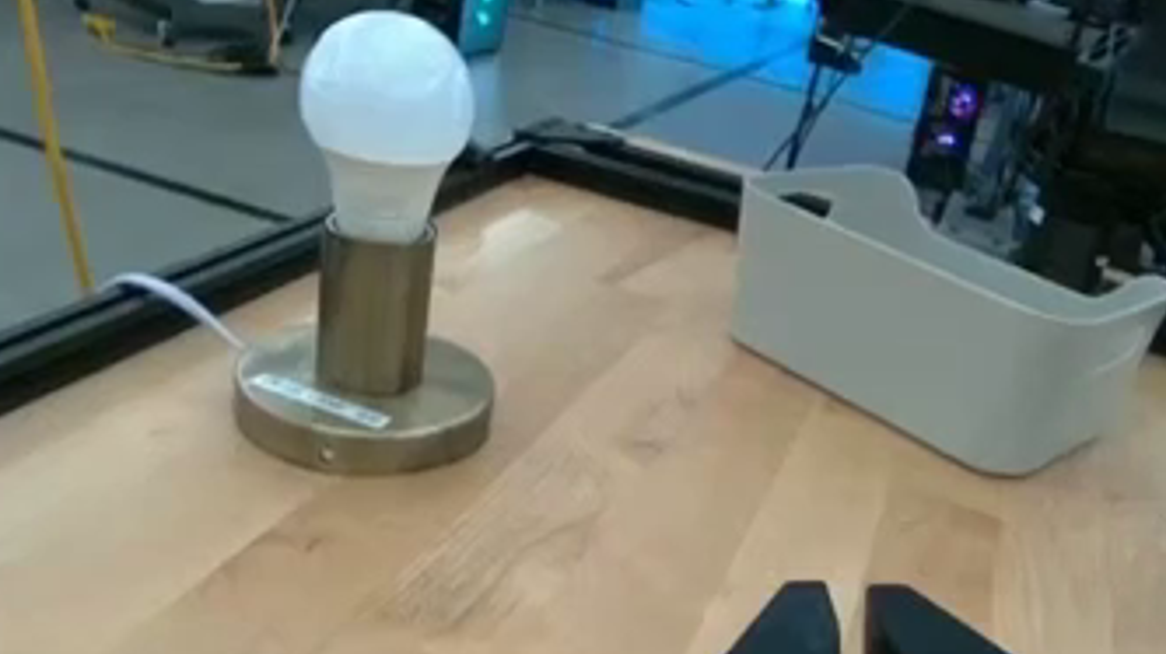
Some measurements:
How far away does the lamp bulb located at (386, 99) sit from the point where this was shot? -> Depth: 38 cm.
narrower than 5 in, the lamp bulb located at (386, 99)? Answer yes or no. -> Yes.
